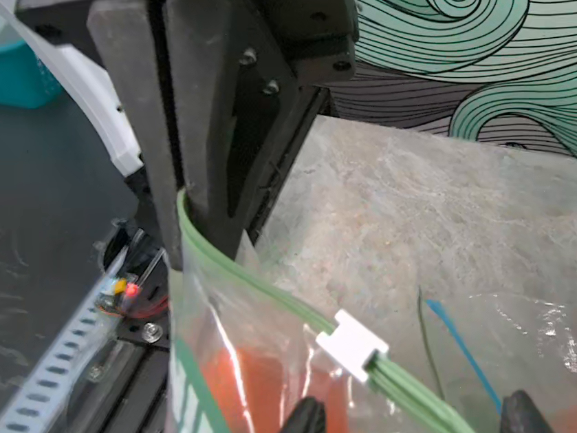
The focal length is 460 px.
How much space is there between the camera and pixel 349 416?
100mm

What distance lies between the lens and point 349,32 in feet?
0.588

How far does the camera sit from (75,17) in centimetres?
16.7

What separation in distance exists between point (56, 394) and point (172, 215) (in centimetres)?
37.2

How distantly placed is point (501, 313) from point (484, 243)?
86mm

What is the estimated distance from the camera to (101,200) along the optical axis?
23.80 inches

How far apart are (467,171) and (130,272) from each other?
0.411 metres

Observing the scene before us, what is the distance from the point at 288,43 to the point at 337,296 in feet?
1.127

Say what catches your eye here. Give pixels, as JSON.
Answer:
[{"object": "white slider", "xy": [352, 345]}]

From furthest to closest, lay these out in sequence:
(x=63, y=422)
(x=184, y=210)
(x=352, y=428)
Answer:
(x=63, y=422) → (x=184, y=210) → (x=352, y=428)

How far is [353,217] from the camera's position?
1.821 ft

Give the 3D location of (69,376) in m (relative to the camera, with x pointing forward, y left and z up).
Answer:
(0.476, 0.177, -0.123)

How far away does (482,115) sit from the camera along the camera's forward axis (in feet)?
2.151

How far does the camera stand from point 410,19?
0.597 meters

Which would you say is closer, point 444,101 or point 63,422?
point 63,422

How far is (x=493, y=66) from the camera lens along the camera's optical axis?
0.595 m

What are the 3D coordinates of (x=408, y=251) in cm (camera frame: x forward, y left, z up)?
(51.8, -13.8, -3.7)

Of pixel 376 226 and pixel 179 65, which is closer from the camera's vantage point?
pixel 179 65
